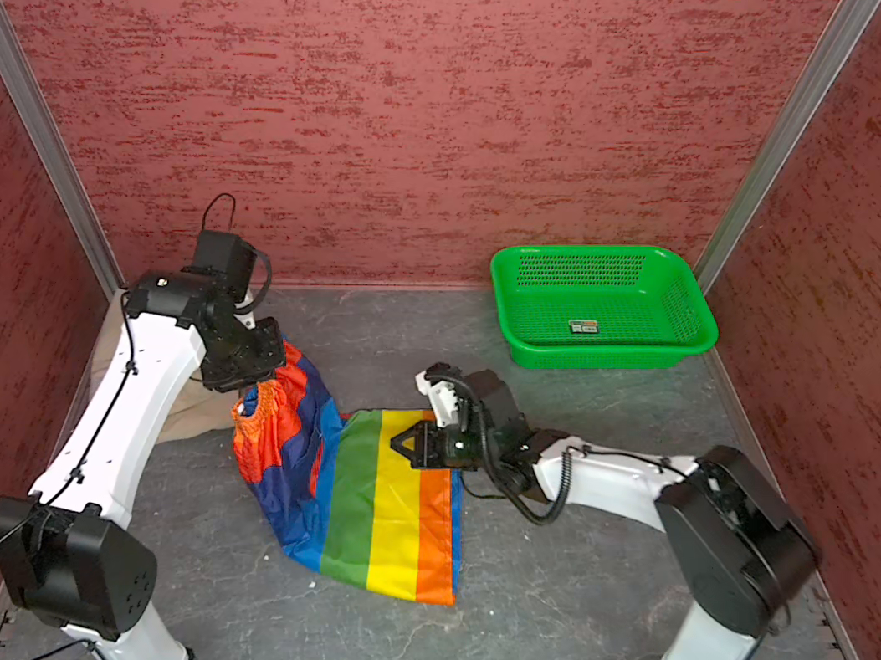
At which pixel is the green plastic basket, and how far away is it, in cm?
(635, 308), 121.2 cm
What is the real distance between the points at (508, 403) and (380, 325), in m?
0.480
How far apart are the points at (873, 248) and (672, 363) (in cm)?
37.5
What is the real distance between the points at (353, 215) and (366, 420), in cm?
38.7
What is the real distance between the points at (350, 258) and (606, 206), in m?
0.494
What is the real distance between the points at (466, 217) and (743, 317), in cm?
54.4
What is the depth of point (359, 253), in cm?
120.7
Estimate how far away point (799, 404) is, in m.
0.975
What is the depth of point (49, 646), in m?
0.806
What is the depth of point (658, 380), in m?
1.110
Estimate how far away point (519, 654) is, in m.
0.806
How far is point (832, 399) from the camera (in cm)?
90.7
